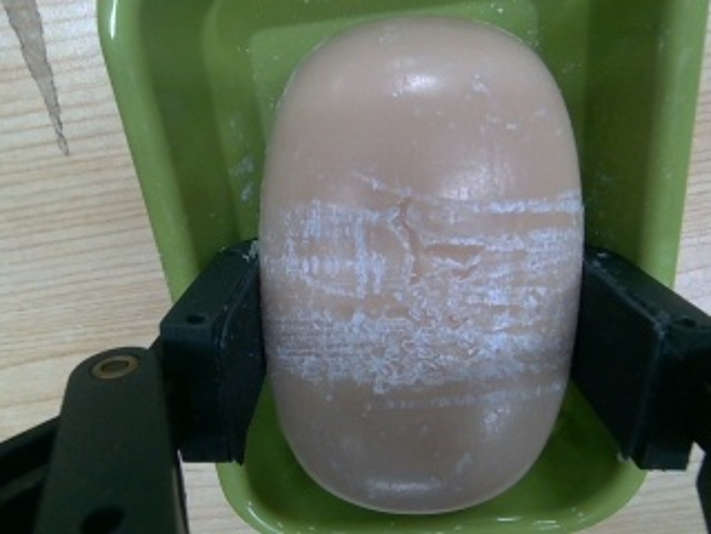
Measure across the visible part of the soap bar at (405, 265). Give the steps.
Actual size ~ 5.3 cm
Edge pixels: (261, 265), (578, 265)
Size in pixels = 578 - 261 = 317 px
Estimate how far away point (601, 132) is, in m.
0.099
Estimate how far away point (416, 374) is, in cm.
7.7
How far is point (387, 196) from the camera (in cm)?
6.9
